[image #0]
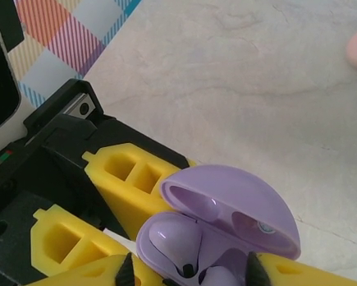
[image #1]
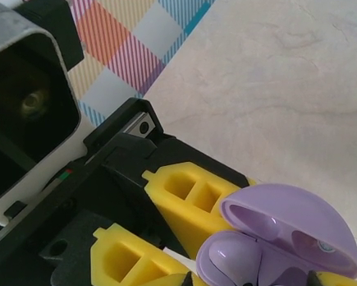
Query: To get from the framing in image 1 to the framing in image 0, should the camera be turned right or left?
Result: right
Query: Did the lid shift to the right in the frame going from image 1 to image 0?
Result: no
